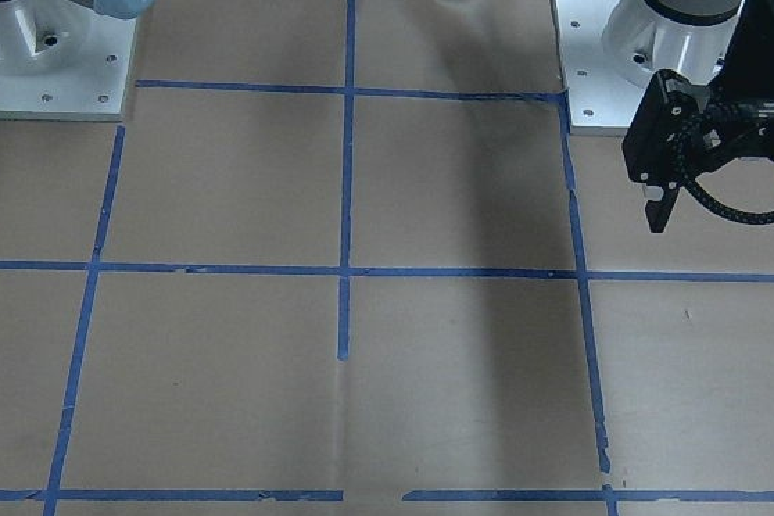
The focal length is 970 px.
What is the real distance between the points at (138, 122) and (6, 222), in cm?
17.8
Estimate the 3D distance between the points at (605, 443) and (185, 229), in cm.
47.1
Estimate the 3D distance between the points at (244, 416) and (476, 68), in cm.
49.7
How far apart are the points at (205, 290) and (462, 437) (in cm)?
29.2
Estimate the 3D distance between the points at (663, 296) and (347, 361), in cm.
32.6
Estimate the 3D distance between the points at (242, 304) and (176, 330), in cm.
6.7
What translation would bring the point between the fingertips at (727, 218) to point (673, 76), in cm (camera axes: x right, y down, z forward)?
-5.6, -6.3, -8.5
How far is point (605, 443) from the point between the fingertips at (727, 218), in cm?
33.7
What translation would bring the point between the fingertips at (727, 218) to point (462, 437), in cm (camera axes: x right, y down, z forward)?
-15.1, 16.1, 28.7
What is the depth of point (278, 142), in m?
1.043
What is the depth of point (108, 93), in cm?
105.2
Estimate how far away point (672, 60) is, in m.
1.069
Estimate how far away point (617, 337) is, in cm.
94.6
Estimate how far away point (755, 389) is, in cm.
92.2
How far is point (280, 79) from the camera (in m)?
1.094
